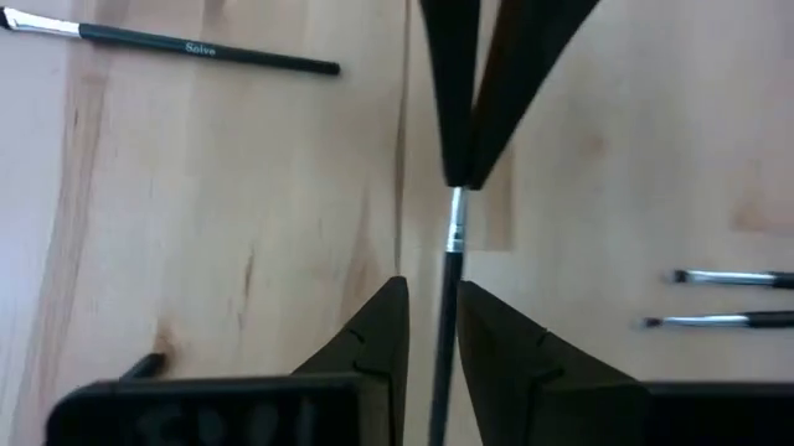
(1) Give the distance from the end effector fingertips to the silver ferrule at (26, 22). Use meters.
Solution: Approximately 0.199 meters.
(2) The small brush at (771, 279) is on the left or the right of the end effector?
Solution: Right.
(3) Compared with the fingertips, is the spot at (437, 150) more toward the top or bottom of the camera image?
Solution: Top.
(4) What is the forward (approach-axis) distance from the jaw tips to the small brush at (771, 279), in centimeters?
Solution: Approximately 4.2 centimeters.
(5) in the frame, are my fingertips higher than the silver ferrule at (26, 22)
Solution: No.
